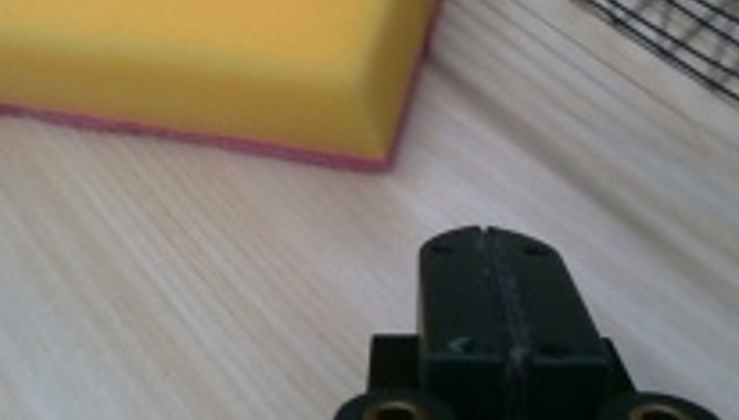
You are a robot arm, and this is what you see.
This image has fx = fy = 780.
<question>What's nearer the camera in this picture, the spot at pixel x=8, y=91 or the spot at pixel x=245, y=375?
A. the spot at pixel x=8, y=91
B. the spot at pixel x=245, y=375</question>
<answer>B.</answer>
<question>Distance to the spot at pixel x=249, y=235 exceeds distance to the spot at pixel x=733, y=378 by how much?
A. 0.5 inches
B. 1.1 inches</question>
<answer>B.</answer>
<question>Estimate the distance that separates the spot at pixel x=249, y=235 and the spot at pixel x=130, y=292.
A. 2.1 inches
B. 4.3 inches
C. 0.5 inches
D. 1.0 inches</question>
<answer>D.</answer>
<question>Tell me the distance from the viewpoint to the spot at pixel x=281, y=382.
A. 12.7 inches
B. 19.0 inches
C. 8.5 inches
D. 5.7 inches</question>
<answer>D.</answer>
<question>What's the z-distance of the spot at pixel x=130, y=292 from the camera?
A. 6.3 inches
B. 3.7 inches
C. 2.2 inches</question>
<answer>A.</answer>
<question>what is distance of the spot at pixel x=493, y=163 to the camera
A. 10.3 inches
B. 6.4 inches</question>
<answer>B.</answer>
